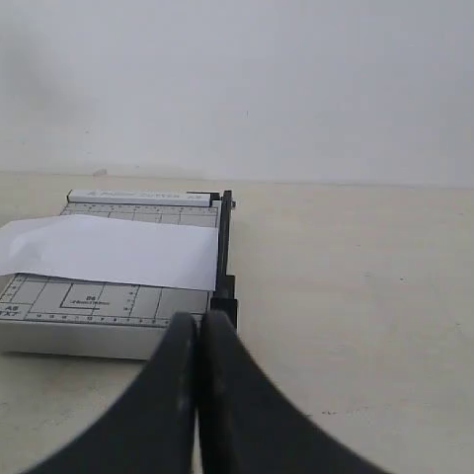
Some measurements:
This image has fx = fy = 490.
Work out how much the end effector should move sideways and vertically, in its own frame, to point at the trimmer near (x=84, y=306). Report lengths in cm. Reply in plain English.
Go 8.9 centimeters to the left and 13.0 centimeters down.
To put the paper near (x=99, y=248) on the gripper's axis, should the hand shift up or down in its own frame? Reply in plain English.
In the gripper's frame, pointing straight at the paper near (x=99, y=248) requires the gripper to move down.
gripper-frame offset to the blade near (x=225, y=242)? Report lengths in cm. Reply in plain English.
Using the gripper's own axes, the move from the fingertips to the blade near (x=225, y=242) is 2.8 centimeters to the right, 11.3 centimeters down and 32.3 centimeters forward.
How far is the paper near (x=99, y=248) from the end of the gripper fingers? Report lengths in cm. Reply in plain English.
35.4 centimeters.
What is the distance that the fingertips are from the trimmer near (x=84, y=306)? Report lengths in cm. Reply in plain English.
28.4 centimeters away.
